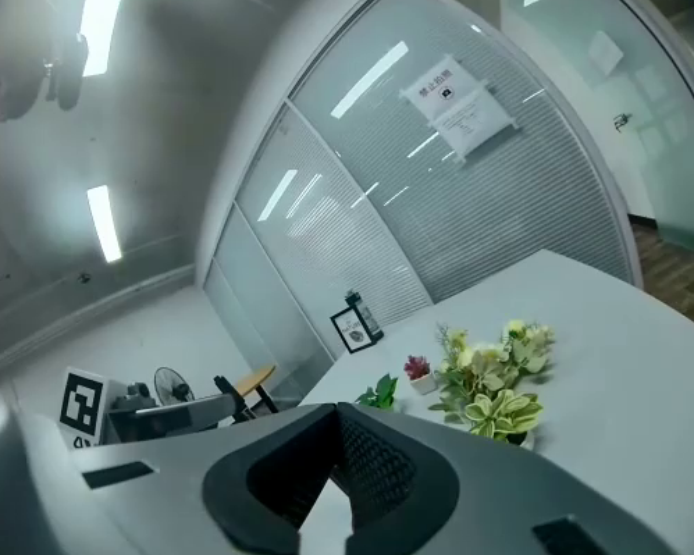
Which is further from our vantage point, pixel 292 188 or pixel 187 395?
pixel 187 395

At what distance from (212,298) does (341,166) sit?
127.34 inches

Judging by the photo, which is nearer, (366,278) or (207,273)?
(366,278)

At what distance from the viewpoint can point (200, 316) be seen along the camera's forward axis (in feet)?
10.516

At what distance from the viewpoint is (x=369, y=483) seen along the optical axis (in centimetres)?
6.3

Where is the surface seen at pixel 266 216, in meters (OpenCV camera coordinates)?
(-0.712, -0.556, 1.785)

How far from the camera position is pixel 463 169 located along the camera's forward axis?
35.62 inches

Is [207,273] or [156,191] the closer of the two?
[156,191]

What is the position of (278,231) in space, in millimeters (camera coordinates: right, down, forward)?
(-582, -402, 1753)

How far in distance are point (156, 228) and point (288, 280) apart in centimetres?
272.0

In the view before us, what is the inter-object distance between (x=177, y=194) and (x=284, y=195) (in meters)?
2.298

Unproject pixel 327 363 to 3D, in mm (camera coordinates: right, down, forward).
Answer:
(-189, 847, 1949)

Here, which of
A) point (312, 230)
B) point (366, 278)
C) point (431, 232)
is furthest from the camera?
point (312, 230)

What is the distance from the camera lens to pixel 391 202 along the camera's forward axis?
115.9cm

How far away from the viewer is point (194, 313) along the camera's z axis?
316.6 cm

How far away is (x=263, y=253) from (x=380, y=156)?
54.34 inches

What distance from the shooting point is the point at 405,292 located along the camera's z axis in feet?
4.165

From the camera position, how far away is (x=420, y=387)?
394 mm

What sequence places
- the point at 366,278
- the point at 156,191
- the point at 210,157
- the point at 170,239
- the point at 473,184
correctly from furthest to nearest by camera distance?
the point at 170,239, the point at 156,191, the point at 210,157, the point at 366,278, the point at 473,184

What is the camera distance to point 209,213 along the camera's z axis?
2.325 metres

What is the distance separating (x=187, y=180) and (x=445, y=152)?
123.05 inches

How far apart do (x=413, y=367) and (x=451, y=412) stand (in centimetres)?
12.8

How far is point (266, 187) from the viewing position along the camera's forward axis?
5.499 feet
